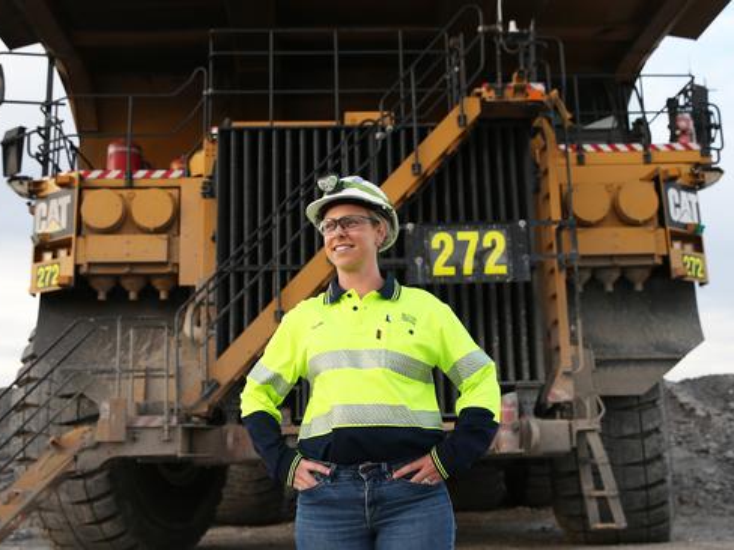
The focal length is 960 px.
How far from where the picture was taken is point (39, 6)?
7240 millimetres

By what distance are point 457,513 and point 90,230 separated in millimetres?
6207

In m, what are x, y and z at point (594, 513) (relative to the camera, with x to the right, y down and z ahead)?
(1.27, 1.33, 5.40)

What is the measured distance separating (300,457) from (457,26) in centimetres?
592

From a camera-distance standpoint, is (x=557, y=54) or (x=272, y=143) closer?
(x=272, y=143)

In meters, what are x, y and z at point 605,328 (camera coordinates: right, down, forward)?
(1.58, 0.35, 6.40)

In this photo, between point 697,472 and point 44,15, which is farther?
point 697,472

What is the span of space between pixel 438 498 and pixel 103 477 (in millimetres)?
4034

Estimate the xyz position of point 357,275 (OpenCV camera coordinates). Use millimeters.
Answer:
(-27, 2, 2592)

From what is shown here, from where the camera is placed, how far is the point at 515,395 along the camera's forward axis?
542 cm

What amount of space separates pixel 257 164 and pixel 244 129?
0.25 m

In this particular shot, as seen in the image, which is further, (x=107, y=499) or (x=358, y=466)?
(x=107, y=499)

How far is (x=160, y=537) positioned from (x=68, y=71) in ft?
12.3

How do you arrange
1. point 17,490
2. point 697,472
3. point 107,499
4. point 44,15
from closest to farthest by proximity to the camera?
point 17,490 → point 107,499 → point 44,15 → point 697,472

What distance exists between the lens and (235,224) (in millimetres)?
5952

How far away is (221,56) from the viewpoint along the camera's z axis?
782cm

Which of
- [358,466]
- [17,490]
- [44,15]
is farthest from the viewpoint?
[44,15]

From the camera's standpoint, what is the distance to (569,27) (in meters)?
7.85

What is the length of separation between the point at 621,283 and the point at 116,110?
4.18 meters

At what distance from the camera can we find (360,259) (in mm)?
2549

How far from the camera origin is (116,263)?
237 inches

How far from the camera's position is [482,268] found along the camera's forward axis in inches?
223

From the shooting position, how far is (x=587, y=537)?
22.0 ft
